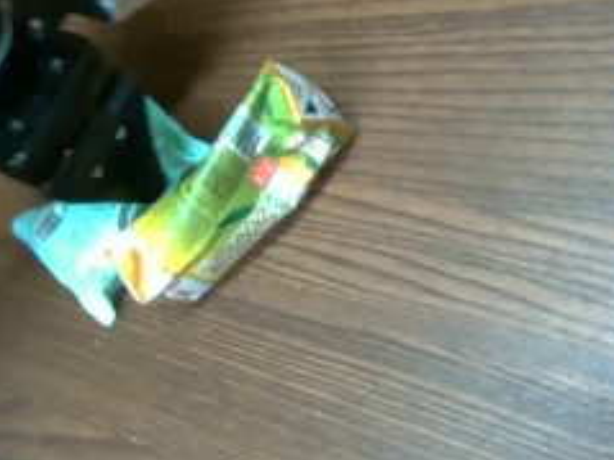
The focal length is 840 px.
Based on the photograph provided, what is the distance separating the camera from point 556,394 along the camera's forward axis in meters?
0.38

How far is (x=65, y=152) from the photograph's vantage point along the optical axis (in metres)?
0.36

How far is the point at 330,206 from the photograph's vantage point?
17.15 inches

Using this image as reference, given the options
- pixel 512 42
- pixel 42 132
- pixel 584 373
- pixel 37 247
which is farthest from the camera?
pixel 37 247

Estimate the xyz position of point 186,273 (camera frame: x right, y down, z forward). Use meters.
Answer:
(-0.061, 0.021, 0.416)

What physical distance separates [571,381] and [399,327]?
0.08 meters

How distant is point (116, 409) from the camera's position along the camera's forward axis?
47.0 centimetres

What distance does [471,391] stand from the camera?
392 mm

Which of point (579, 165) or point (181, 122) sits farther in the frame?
point (181, 122)

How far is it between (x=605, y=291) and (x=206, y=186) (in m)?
0.19

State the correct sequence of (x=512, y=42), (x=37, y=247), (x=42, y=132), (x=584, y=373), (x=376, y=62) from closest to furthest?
1. (x=42, y=132)
2. (x=584, y=373)
3. (x=512, y=42)
4. (x=376, y=62)
5. (x=37, y=247)

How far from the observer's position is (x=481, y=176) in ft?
1.33

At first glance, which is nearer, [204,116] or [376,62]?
[376,62]

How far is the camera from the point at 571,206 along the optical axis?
0.39m

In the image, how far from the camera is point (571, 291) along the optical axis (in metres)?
0.38

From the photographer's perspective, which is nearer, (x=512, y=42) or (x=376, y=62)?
(x=512, y=42)

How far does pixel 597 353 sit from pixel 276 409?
15.8 centimetres

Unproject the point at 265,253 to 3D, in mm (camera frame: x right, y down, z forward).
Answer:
(-22, 12, 447)

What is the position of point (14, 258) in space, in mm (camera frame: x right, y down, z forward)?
(-185, 18, 519)

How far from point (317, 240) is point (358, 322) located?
48 millimetres

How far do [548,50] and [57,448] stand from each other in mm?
345

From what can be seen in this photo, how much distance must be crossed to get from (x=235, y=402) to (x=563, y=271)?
0.18m

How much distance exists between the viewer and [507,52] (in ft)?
1.35
